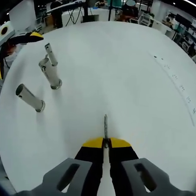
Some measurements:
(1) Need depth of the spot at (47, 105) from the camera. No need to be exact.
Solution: Maybe 15 centimetres.
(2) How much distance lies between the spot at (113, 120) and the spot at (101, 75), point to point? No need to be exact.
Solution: The distance is about 10 centimetres.
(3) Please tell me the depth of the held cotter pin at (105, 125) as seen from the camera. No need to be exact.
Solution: It's about 14 centimetres away.
